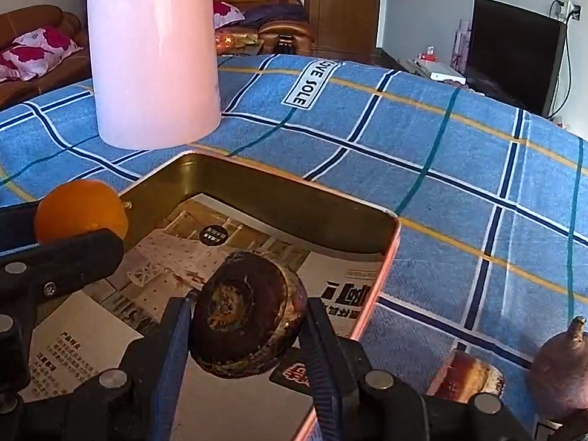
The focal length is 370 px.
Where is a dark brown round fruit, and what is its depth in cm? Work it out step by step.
Pixel: (249, 312)
Opposite edges: (220, 376), (272, 262)
Size in the image = sqrt((272 - 220)^2 + (376 - 262)^2) = 125 px
Physical size: about 3.9 cm
Distance = focal length * physical size / size in the image = 370 * 3.9 / 125 = 11.5 cm
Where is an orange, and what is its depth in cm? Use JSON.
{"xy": [74, 208], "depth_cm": 13.3}
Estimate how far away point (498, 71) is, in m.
1.40
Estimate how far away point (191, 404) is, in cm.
15.2
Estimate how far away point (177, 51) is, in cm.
31.6
